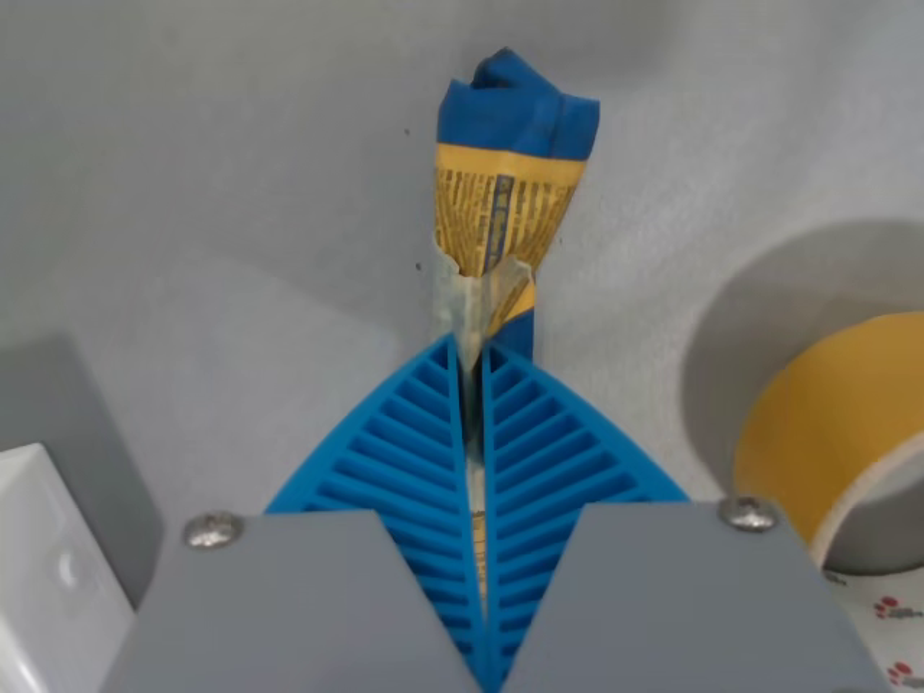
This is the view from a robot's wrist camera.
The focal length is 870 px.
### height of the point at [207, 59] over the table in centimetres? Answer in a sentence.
It's 0.0 cm up.

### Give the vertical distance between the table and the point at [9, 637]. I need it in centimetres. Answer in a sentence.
It's 5.2 cm up.

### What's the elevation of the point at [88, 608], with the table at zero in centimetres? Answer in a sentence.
It's 3.0 cm up.

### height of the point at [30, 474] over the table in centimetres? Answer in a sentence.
It's 2.0 cm up.

